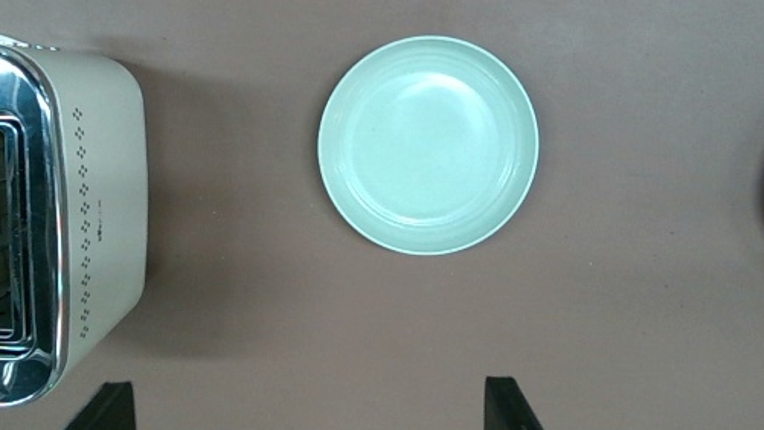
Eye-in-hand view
Does the plate at 429,133 measure wider than 0.12 m?
A) No
B) Yes
B
Imagine someone sliding the toaster over to the plate at 429,133. Right or left, in the image?
A) left
B) right
B
With respect to the toaster, where is the plate at 429,133 in depth from the camera: closer or farther?
A) farther
B) closer
A
